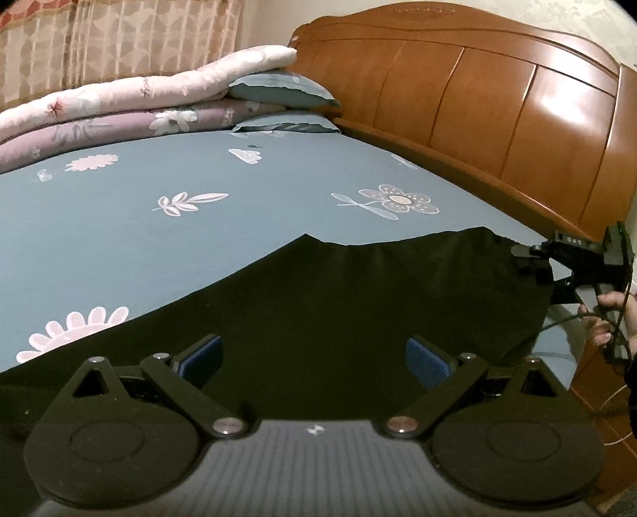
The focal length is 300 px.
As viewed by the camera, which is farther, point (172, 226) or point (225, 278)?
point (172, 226)

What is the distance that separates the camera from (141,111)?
750 mm

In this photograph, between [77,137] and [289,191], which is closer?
[289,191]

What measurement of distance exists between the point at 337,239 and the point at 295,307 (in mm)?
162

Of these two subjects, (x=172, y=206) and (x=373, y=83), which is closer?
(x=172, y=206)

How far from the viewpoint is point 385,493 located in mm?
41

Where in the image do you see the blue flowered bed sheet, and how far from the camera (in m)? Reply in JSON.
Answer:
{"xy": [168, 239], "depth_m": 0.338}

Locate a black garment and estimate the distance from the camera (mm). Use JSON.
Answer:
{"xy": [339, 303], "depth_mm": 282}

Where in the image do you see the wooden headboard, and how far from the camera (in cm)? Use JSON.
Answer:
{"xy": [498, 108], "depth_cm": 62.3}

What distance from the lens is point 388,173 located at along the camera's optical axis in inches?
28.79

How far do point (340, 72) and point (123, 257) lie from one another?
3.911 ft

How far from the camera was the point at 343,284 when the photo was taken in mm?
304

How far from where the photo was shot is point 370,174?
2.295 feet

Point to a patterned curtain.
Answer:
(112, 36)

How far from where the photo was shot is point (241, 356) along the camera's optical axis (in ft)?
0.71

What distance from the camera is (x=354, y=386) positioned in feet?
0.69

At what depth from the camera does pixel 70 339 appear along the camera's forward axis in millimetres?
190

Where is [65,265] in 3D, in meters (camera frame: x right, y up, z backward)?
(-0.297, 0.004, -0.260)

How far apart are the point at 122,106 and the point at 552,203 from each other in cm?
125.9

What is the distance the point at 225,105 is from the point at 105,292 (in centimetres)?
90.6

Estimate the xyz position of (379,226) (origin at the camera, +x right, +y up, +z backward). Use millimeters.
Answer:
(101, 67, -461)
